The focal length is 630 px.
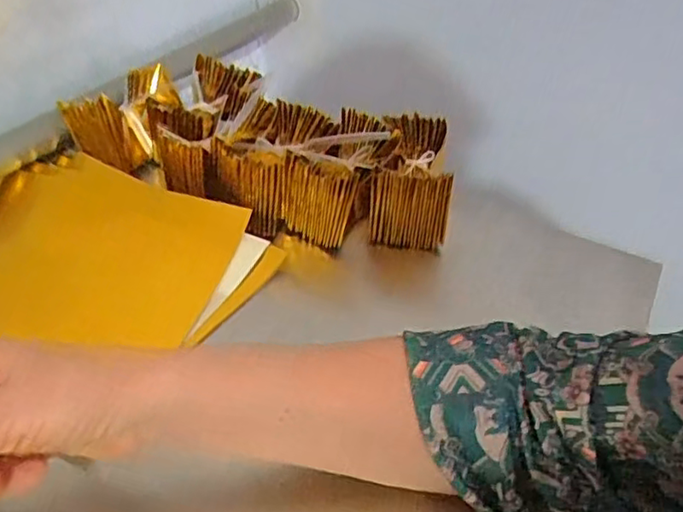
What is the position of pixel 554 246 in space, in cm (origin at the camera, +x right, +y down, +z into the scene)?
(20.6, -1.0, 59.9)

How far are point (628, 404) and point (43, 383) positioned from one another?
0.278 m

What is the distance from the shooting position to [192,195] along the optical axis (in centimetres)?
55.4

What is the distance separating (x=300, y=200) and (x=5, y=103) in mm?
292

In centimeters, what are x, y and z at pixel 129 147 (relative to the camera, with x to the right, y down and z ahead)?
(-20.3, -10.5, 62.0)

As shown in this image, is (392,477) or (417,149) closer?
(392,477)

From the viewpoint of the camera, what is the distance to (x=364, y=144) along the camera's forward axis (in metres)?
0.548

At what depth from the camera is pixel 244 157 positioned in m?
0.526

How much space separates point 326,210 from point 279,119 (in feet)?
0.352

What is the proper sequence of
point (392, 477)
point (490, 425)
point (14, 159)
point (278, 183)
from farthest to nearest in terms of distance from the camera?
1. point (14, 159)
2. point (278, 183)
3. point (392, 477)
4. point (490, 425)

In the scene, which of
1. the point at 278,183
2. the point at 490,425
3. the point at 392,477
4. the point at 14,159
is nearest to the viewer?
the point at 490,425

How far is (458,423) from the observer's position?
335mm

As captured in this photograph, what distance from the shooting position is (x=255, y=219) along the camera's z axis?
554 millimetres

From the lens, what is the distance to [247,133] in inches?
22.64

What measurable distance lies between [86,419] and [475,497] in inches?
8.01

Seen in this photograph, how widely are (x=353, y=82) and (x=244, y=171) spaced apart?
15.89 inches

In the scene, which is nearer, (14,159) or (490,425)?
(490,425)

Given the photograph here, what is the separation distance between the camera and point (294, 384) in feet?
1.107

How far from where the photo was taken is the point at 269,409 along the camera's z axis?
33.4 centimetres

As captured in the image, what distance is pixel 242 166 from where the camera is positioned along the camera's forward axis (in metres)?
0.516

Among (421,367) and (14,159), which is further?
(14,159)

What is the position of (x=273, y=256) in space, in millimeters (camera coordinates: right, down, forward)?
(-54, 0, 515)

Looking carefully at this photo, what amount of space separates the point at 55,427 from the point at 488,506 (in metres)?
0.224
